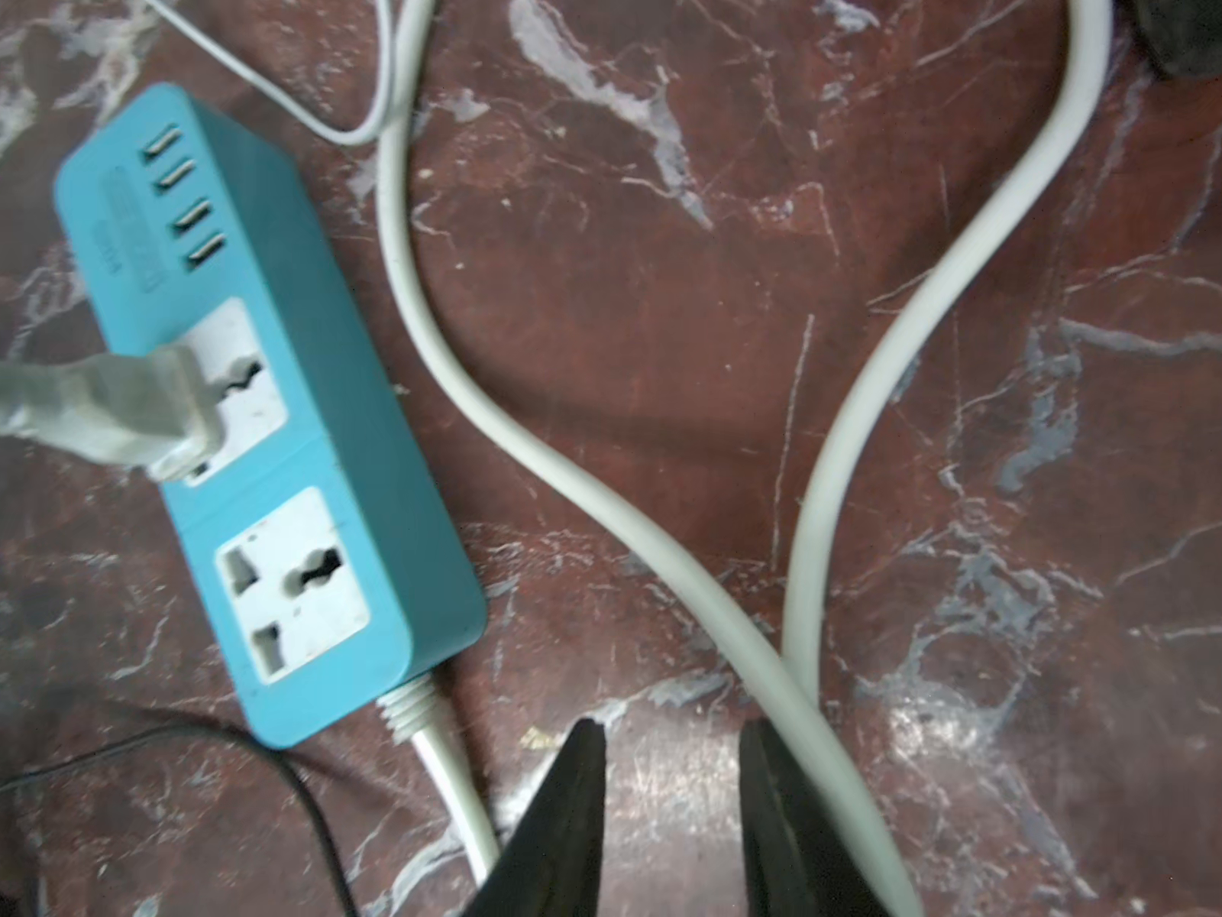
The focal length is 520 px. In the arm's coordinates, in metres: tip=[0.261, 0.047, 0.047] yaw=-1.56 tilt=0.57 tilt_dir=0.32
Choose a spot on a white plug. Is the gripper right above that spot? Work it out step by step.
White plug: at (109, 413)
Where the gripper would land: (702, 674)
Offset right in the picture: about -0.120 m
Offset up in the picture: about 0.058 m
Picture right, in the arm's axes = (cos(yaw), sin(yaw)) = (cos(-1.56), sin(-1.56)) = (0.011, -1.000)
Picture up, in the arm's axes = (-sin(yaw), cos(yaw)) = (1.000, 0.011)
Move = offset right * picture right + offset up * picture up = -0.120 * (0.011, -1.000) + 0.058 * (1.000, 0.011) = (0.057, 0.121) m
New position = tip + move = (0.261, 0.047) + (0.057, 0.121) = (0.318, 0.168) m
Length of the move = sqrt(0.057^2 + 0.121^2) = 0.134 m
Lined up (within 0.02 m)? 0.134 >= 0.02, so no
